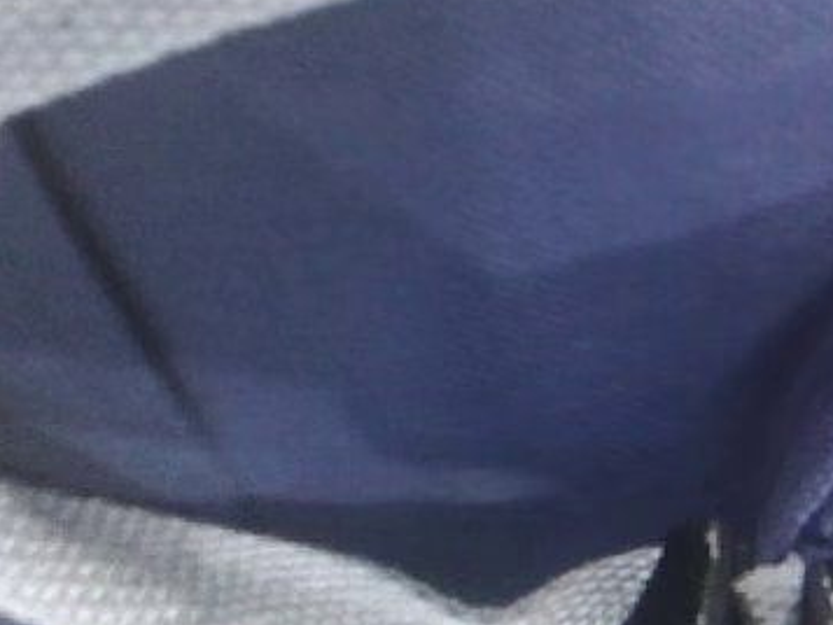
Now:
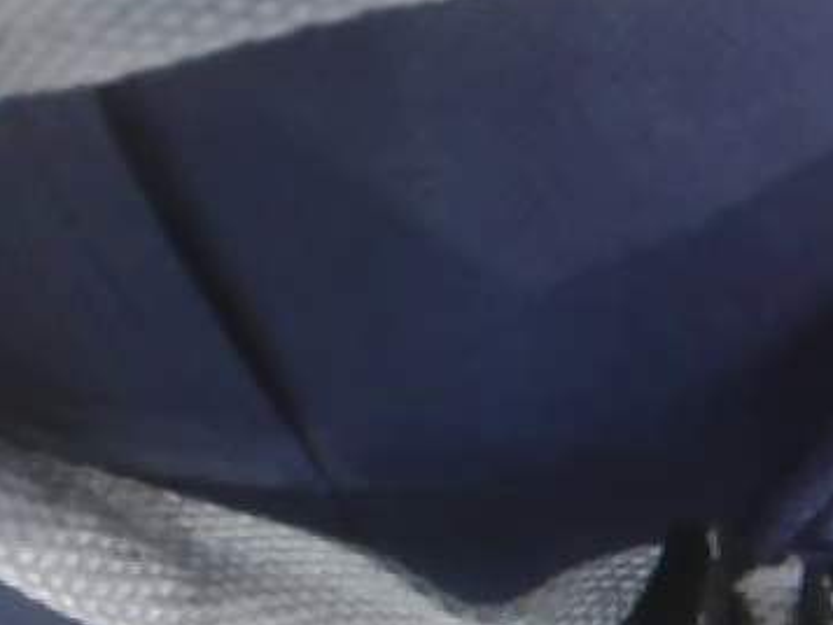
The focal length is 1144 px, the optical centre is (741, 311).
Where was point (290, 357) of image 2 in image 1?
[258, 385]
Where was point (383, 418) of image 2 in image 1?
[365, 441]
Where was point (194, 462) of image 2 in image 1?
[179, 493]
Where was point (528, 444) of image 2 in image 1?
[522, 459]
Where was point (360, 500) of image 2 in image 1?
[355, 522]
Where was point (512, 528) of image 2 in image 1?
[516, 544]
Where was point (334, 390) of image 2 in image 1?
[309, 415]
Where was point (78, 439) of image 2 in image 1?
[59, 475]
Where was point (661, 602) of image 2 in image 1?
on the gripper
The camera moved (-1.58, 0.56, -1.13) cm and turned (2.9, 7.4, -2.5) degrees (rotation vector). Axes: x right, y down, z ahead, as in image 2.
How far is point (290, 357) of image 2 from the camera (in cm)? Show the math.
Same point in image 1: (258, 385)
Lens distortion: small
Without the rotation = (258, 385) rotated by (-2.9, -7.4, 2.5) degrees = (66, 424)
Disparity in x = 66 - 290 = -224 px
Pixels from centre = 66 - 741 = -675 px
Depth = (focal length · move right - pixels from centre · move ahead) / disparity = (1144 · (-1.58) - (-675) · (-1.13)) / (-224) = (-1807.52 - 762.75) / (-224) = -2570.27 / (-224) = 11.5 cm
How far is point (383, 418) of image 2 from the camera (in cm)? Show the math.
Same point in image 1: (365, 441)
Lens distortion: small
Without the rotation = (365, 441) rotated by (-2.9, -7.4, 2.5) degrees = (183, 488)
Disparity in x = 183 - 383 = -200 px
Pixels from centre = 183 - 741 = -558 px
Depth = (focal length · move right - pixels from centre · move ahead) / disparity = (1144 · (-1.58) - (-558) · (-1.13)) / (-200) = (-1807.52 - 630.54) / (-200) = -2438.06 / (-200) = 12.2 cm
